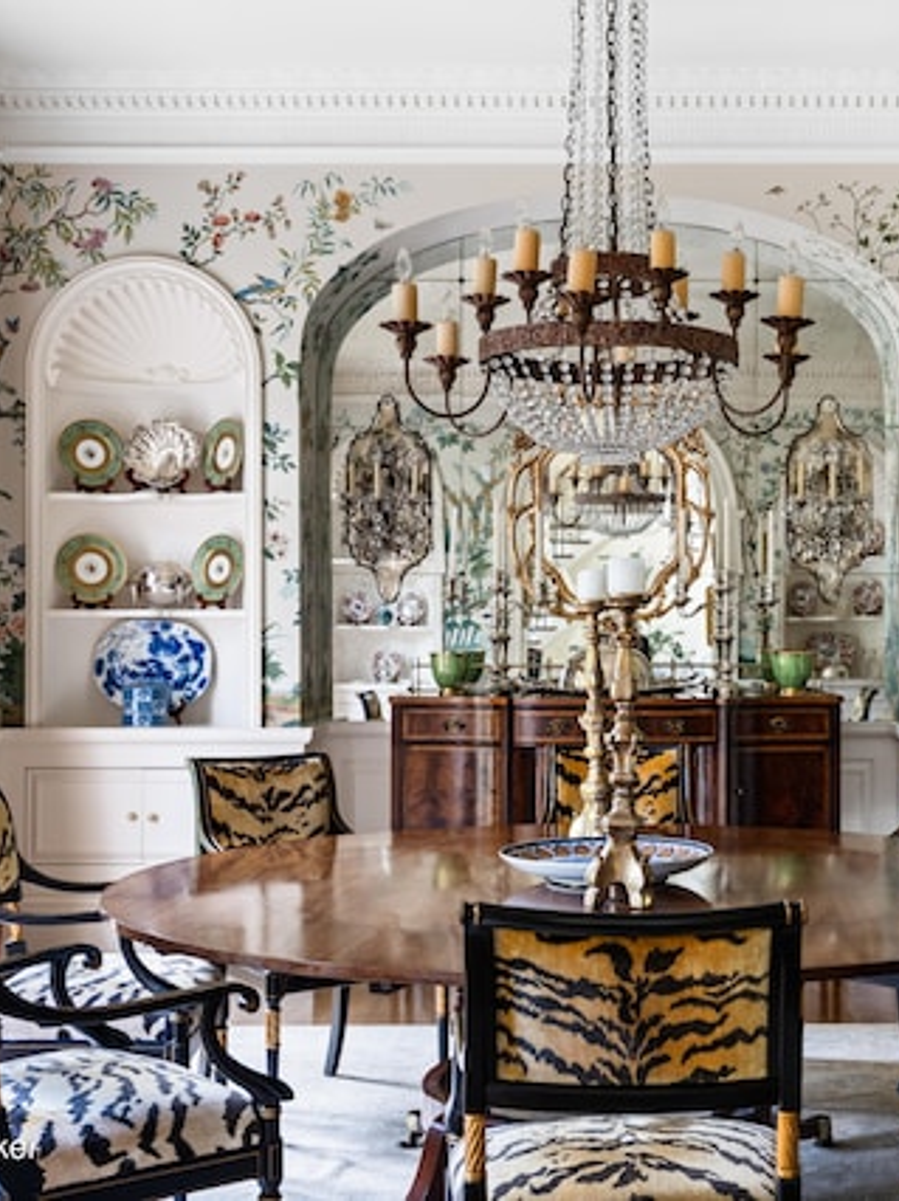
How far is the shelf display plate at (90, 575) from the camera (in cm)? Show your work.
Edges: (89, 533), (89, 607)
Actual size ≈ 27.0 cm
Size in the image = 607 - 533 = 74 px
Focal length ≈ 1530 px
Depth = focal length · actual size / size in the image = 1530 · 27.0 / 74 = 558.2 cm
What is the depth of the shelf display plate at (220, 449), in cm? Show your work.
Edges: (225, 418), (220, 490)
Actual size ≈ 26.4 cm
Size in the image = √((225 - 220)² + (490 - 418)²) = 72 px
Depth = focal length · actual size / size in the image = 1530 · 26.4 / 72 = 561.0 cm
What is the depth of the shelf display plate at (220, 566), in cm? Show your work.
Edges: (220, 534), (220, 608)
Actual size ≈ 27.2 cm
Size in the image = 608 - 534 = 74 px
Depth = focal length · actual size / size in the image = 1530 · 27.2 / 74 = 562.4 cm
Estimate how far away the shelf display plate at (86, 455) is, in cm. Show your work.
Edges: (90, 418), (90, 491)
Actual size ≈ 26.7 cm
Size in the image = 491 - 418 = 73 px
Depth = focal length · actual size / size in the image = 1530 · 26.7 / 73 = 559.6 cm
